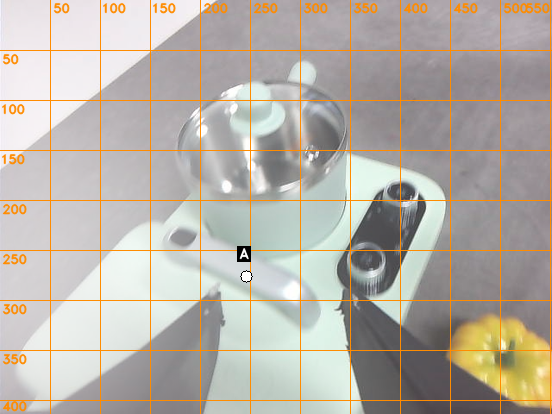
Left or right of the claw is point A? left
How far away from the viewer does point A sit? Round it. 0.29 meters
